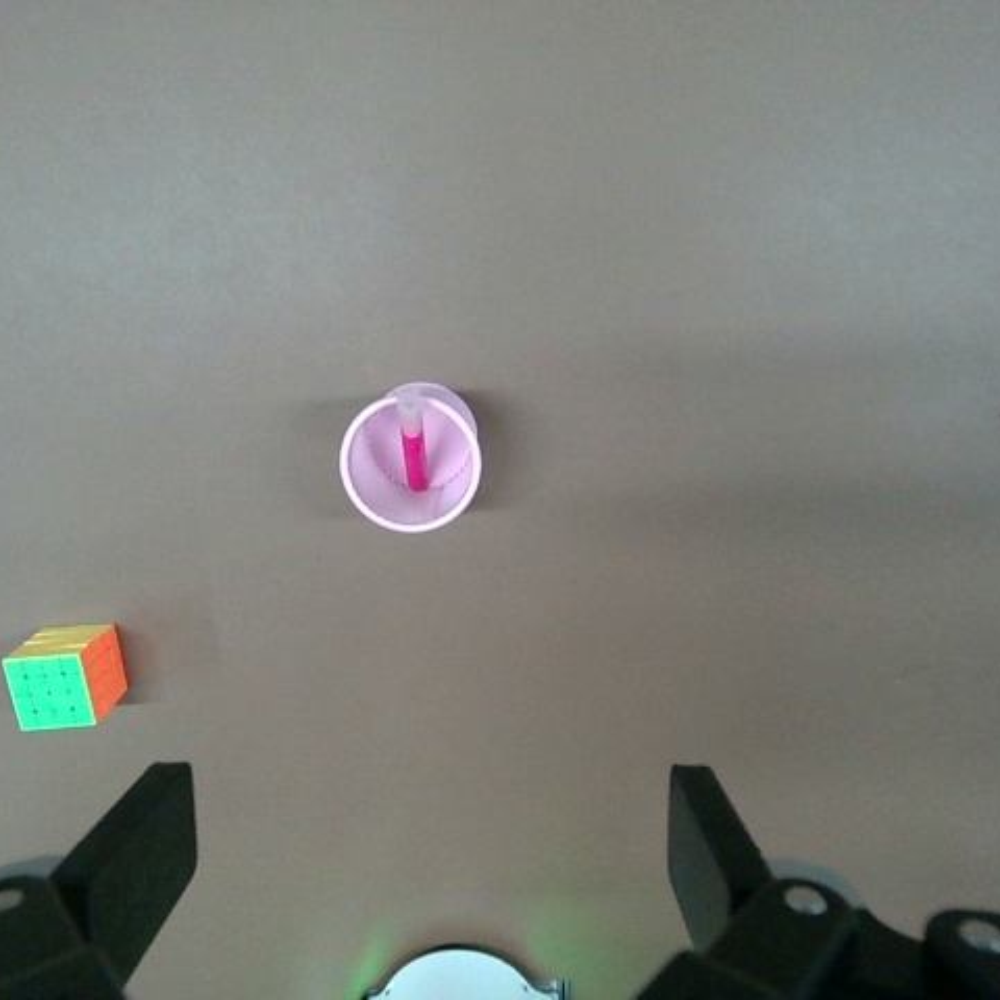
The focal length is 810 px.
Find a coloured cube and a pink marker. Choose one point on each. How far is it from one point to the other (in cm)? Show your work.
Coloured cube: at (67, 676), depth ~ 59.8 cm
Pink marker: at (409, 401), depth ~ 49.6 cm
Gap in the image plane ~ 32.6 cm
Depth gap = 59.8 - 49.6 = 10.2 cm
Total distance = sqrt(gap in the image plane**2 + depth gap**2) = sqrt(32.6**2 + 10.2**2) = 34.2 cm
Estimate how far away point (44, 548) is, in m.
0.633
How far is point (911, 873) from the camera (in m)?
0.705
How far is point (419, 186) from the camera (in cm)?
56.3
